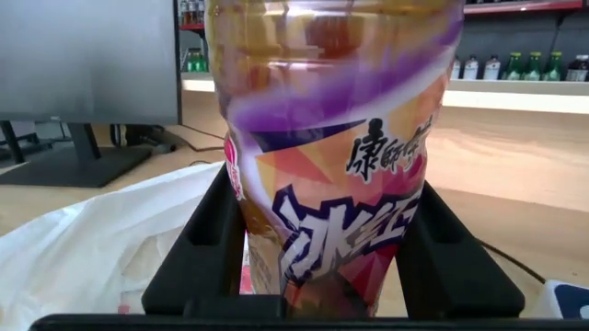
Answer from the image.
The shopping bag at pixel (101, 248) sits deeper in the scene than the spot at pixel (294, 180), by 25 centimeters.
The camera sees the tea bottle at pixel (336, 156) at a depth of 7 centimeters.
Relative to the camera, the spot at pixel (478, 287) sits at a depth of 7 centimeters.
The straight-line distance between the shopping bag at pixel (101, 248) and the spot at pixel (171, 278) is 31 centimeters.
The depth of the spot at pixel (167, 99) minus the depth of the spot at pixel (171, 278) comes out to 47 centimeters.
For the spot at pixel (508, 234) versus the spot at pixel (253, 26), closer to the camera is the spot at pixel (253, 26).
